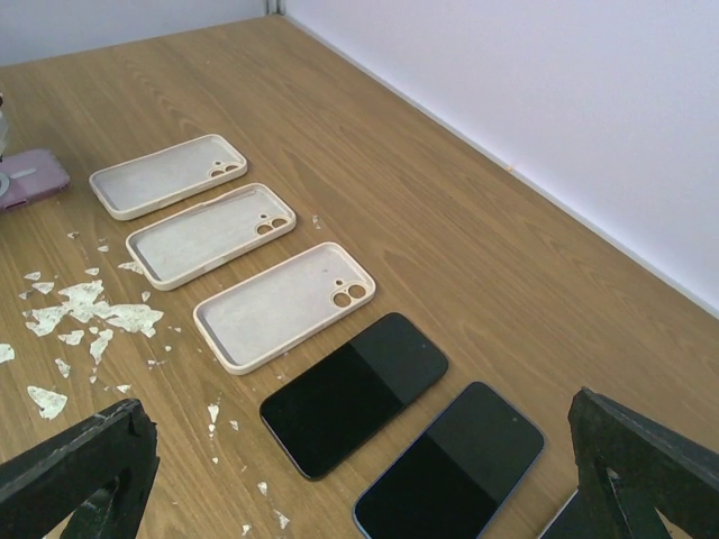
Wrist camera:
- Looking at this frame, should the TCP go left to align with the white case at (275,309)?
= Yes.
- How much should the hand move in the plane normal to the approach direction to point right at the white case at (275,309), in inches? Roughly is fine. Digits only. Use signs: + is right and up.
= (-3, -5)
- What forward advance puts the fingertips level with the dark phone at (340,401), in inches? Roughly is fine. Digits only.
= 7
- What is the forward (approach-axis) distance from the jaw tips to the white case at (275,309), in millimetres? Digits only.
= 257
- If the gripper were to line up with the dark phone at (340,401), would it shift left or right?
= left
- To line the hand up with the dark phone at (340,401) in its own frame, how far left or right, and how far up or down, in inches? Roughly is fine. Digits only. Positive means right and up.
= (-1, -6)
